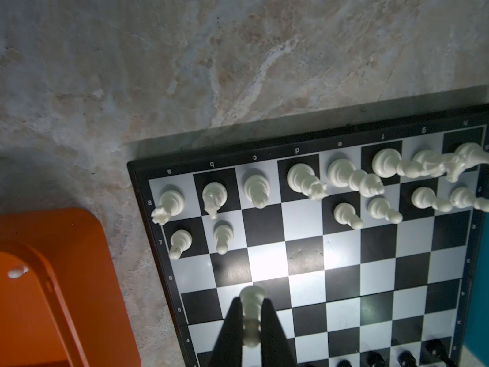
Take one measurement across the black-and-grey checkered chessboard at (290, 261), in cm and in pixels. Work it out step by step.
Physical span ≈ 27.4 cm
Edges: (163, 282), (479, 232)
Span in the image = √((479 − 163)² + (282 − 232)²) = 320 px
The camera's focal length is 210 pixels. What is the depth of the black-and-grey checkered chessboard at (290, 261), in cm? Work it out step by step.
Distance from the camera = focal length × physical span ÷ span in the image = 210 × 27.4 ÷ 320 = 18.0 cm
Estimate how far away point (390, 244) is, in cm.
17.7
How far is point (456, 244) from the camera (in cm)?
18.0
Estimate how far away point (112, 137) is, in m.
0.160
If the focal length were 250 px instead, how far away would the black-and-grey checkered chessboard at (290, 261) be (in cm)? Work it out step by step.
Distance from the camera = focal length × physical span ÷ span in the image = 250 × 27.4 ÷ 320 = 21.4 cm
